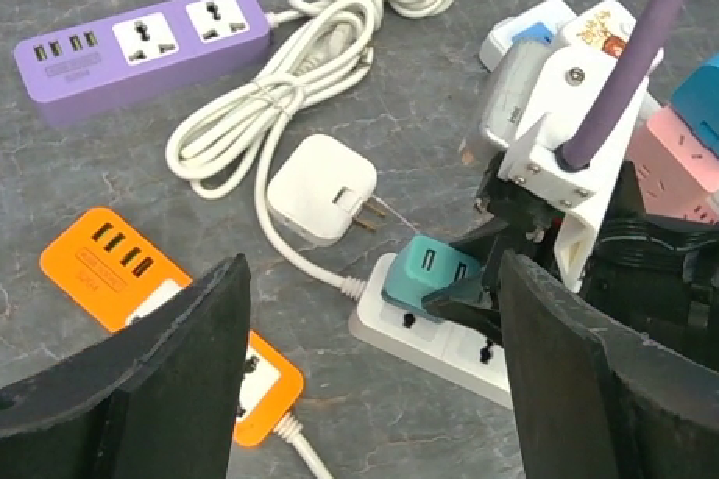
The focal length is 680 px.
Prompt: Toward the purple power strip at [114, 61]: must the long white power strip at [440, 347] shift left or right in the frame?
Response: left

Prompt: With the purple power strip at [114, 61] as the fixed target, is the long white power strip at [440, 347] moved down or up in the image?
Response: up

